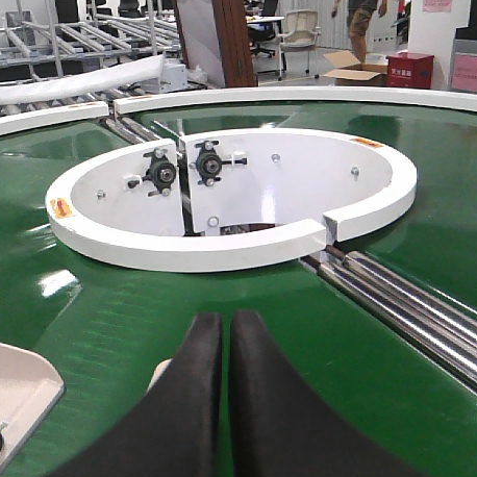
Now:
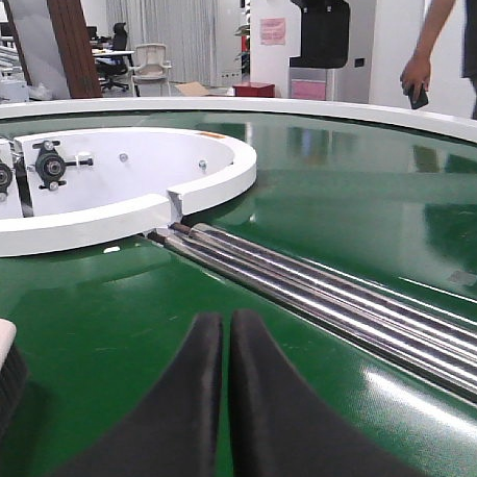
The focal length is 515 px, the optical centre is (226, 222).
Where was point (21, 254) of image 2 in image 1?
[191, 271]
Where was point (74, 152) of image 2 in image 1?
[230, 151]
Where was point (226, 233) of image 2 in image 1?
[381, 266]
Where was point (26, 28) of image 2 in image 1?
[188, 11]
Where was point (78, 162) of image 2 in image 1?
[233, 161]
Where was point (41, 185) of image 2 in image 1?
[199, 181]
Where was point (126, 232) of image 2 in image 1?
[283, 258]
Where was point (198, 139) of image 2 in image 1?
[353, 146]
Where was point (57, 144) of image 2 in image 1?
[216, 143]
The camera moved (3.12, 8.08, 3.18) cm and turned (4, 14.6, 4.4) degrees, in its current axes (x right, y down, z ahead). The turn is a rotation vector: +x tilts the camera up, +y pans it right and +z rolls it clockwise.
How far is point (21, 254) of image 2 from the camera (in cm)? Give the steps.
Match in image 1: (191, 271)
Lens distortion: small
With the camera's turn undone = (191, 271) rotated by (-4, -14.6, -4.4) degrees = (59, 319)
Shift in y = 319 - 254 = 65 px
Pixels from centre = 319 - 222 = 97 px
Depth = (focal length * move down - pixels from centre * move ahead) / shift = (515 * 8.08 - 97 * 3.18) / 65 = (4161.2 - 308.46) / 65 = 3852.74 / 65 = 59.3 cm
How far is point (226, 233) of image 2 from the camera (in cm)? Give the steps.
Match in image 1: (381, 266)
Lens distortion: small
With the camera's turn undone = (381, 266) rotated by (-4, -14.6, -4.4) degrees = (250, 293)
Shift in y = 293 - 233 = 60 px
Pixels from centre = 293 - 222 = 71 px
Depth = (focal length * move down - pixels from centre * move ahead) / shift = (515 * 8.08 - 71 * 3.18) / 60 = (4161.2 - 225.78) / 60 = 3935.42 / 60 = 65.6 cm
